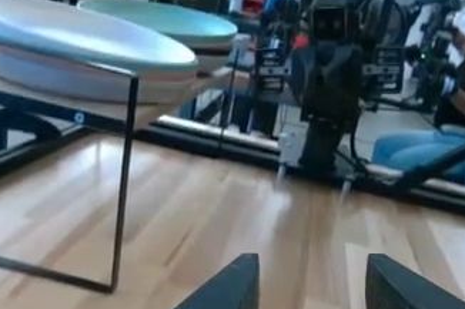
* **vertical error from the gripper axis to the white plate at 43,74, wrist view (cm):** 2.4 up
* **the white plate at 43,74 forward distance from tips along the gripper's pointing direction (cm):** 24.6
* **the white plate at 43,74 side relative to gripper (left/right):** left
